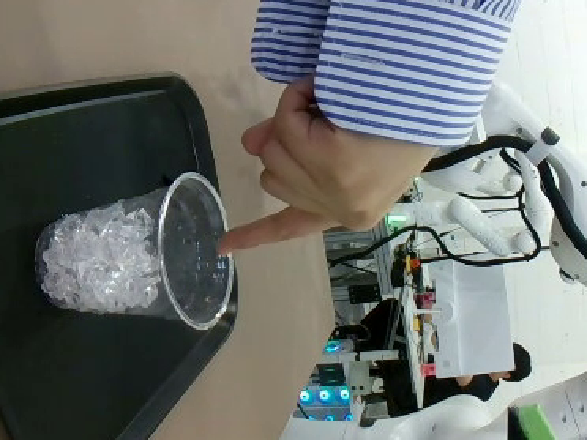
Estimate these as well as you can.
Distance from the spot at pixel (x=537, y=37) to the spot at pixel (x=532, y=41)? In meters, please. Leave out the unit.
0.05
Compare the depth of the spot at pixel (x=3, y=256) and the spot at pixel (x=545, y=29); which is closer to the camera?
spot at pixel (x=3, y=256)
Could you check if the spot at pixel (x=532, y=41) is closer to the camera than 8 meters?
Yes.
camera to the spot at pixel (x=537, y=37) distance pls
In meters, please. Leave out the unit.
3.64
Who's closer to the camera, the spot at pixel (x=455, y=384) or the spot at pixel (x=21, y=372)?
spot at pixel (x=21, y=372)
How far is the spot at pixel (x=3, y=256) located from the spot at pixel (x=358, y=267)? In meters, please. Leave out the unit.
2.65
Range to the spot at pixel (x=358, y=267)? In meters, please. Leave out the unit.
2.90
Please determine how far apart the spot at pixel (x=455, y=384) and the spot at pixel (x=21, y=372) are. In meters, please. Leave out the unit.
3.15
